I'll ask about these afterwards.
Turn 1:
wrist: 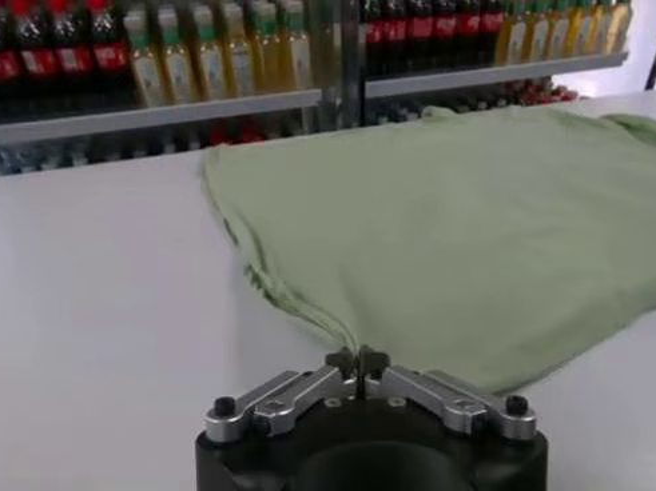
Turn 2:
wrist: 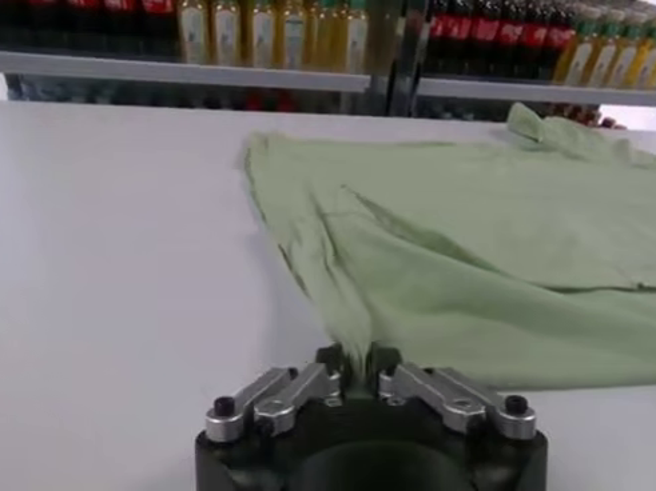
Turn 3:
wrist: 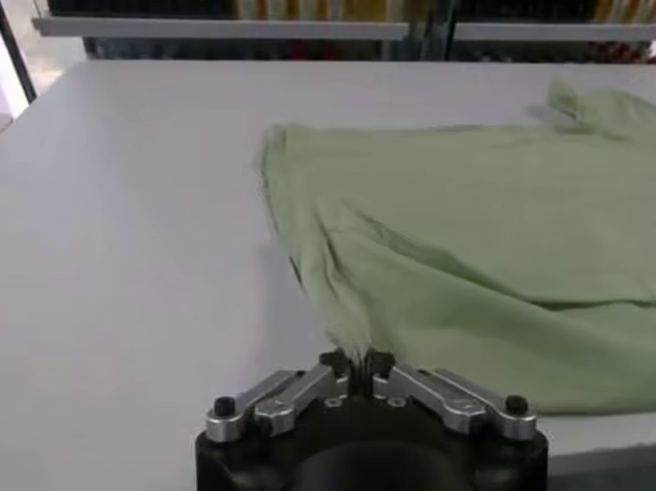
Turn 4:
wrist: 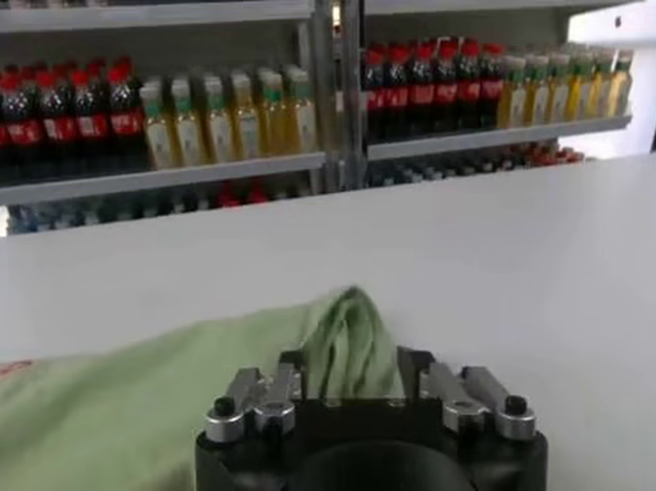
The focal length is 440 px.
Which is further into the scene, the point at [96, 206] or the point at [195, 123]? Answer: the point at [96, 206]
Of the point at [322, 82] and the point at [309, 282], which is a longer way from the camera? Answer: the point at [322, 82]
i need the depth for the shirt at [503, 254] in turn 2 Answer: 12.3 in
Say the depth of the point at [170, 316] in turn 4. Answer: 14.9 in
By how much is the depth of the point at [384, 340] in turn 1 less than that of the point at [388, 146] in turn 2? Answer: 7.1 in
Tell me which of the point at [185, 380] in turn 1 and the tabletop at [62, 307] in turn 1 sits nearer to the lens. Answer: the point at [185, 380] in turn 1
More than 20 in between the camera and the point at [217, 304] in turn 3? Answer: no
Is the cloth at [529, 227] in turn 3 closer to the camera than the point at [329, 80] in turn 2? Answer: yes
